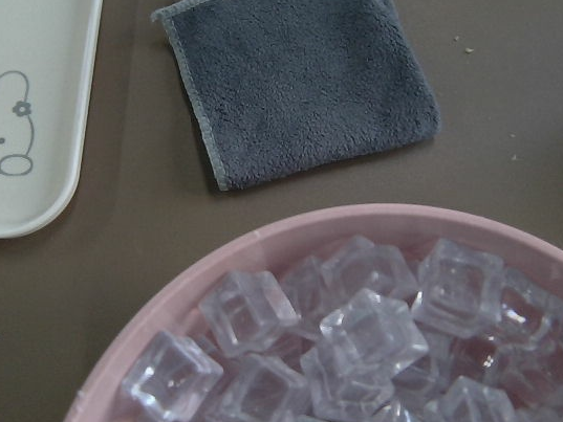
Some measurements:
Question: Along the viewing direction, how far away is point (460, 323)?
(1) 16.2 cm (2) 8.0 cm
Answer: 1

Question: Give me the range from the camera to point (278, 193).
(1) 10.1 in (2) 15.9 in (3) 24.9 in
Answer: 1

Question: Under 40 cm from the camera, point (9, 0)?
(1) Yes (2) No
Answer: 1

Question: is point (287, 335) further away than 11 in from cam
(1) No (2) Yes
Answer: 1

